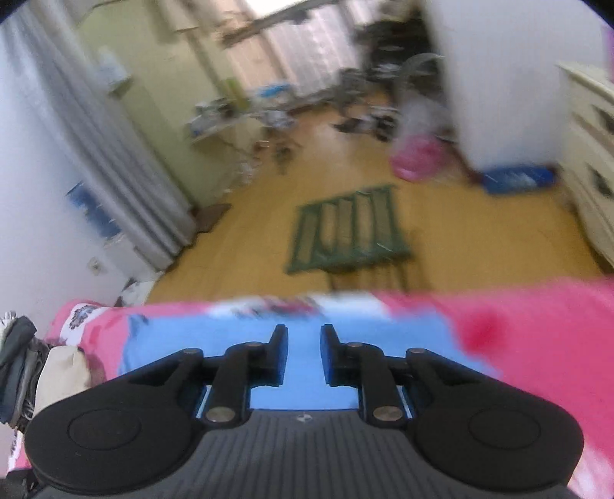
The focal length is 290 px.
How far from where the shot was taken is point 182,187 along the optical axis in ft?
5.42

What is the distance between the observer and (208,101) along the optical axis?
5.661 feet

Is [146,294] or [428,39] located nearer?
[428,39]

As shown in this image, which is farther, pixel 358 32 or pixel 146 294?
pixel 146 294

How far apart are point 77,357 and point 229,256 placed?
1.02m

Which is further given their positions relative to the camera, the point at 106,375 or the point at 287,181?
the point at 287,181

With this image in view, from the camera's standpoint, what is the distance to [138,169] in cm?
129.8

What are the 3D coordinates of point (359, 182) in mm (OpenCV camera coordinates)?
(254, -392, 1324)

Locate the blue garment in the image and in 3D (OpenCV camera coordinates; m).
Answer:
(215, 346), at (-0.108, 0.097, 0.317)

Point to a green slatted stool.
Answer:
(345, 230)

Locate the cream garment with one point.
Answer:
[61,376]

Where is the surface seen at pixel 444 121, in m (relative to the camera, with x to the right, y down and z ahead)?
(0.608, -0.631, 1.049)

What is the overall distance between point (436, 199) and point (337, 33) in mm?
1922

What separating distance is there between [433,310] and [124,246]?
5.184 ft

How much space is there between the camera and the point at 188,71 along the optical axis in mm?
1532

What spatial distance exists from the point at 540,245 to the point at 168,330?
1025 millimetres

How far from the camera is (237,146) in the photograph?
193.9 centimetres

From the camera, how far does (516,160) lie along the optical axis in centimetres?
83.7

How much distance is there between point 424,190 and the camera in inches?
43.51

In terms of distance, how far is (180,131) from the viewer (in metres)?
1.52
